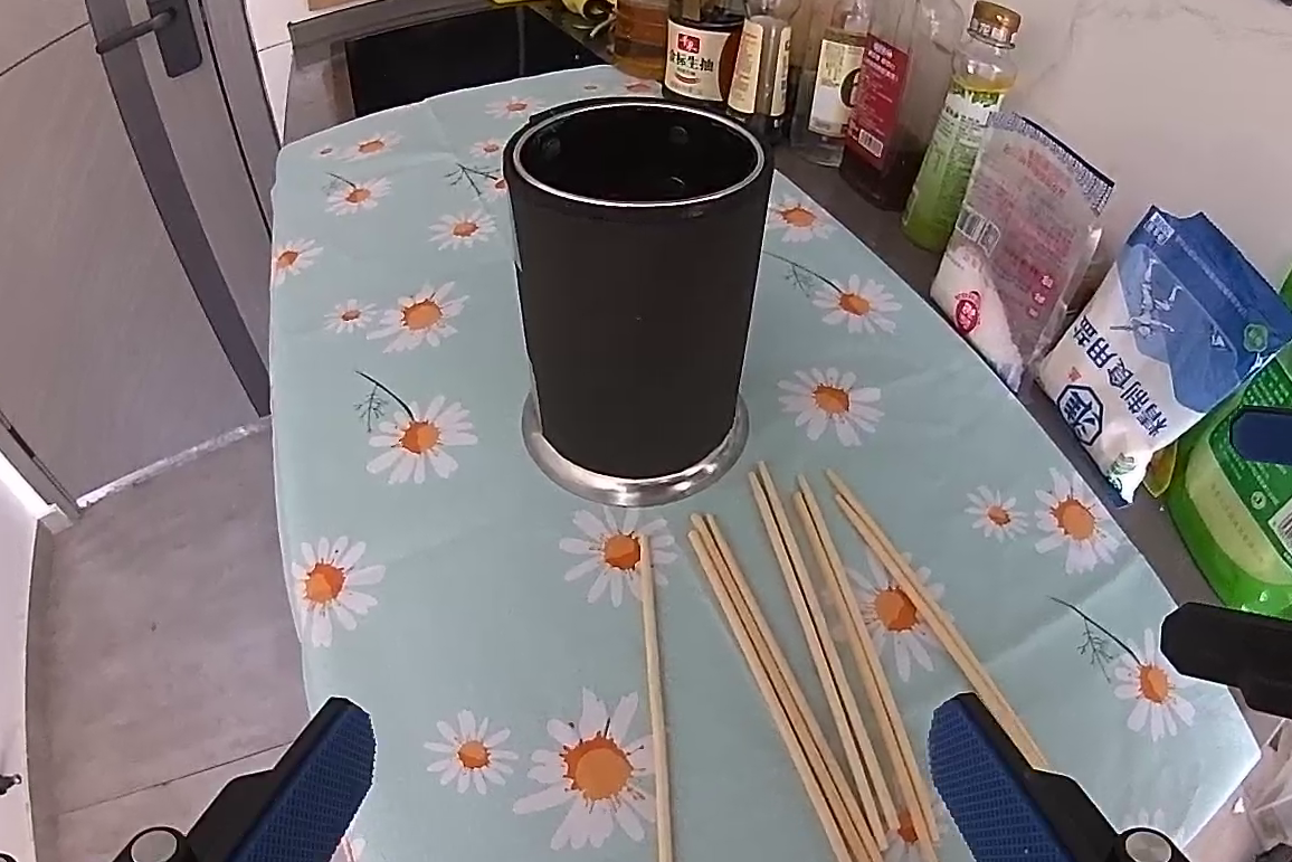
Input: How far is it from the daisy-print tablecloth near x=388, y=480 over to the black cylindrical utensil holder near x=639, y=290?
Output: around 18.2 cm
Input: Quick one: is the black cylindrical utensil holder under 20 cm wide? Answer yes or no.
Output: yes
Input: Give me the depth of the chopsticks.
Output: around 29.8 cm
